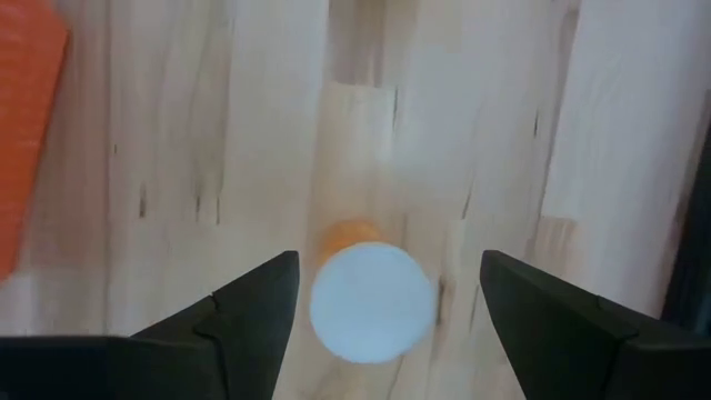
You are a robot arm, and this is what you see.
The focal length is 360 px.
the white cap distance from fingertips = 23 mm
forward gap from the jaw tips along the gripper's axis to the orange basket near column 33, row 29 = 52 mm
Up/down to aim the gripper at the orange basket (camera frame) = up
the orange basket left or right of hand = left
